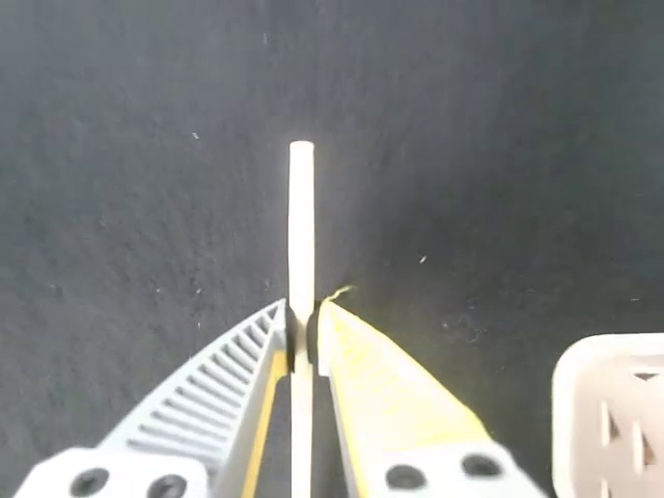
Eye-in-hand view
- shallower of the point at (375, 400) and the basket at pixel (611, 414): The point at (375, 400)
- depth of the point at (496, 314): 0.183 meters
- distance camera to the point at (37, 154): 0.173 meters
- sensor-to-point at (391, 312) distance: 0.181 meters
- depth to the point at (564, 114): 0.179 meters
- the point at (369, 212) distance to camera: 0.178 meters
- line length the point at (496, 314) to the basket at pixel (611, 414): 0.052 meters
